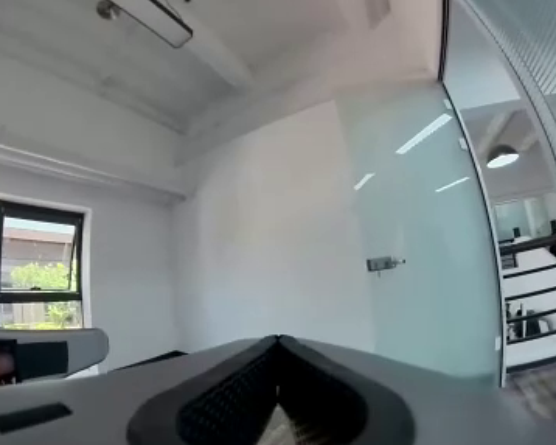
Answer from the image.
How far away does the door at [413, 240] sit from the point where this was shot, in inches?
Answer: The depth is 55.8 inches.
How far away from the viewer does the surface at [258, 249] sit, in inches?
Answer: 87.4 inches or so.
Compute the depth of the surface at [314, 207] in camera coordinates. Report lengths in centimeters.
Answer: 200.5 centimeters, roughly.
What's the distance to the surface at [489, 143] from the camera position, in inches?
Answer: 66.3 inches, roughly.
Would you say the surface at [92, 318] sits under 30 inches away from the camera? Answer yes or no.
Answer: No
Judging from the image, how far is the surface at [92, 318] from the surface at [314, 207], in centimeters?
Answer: Best guess: 238.4 centimeters.
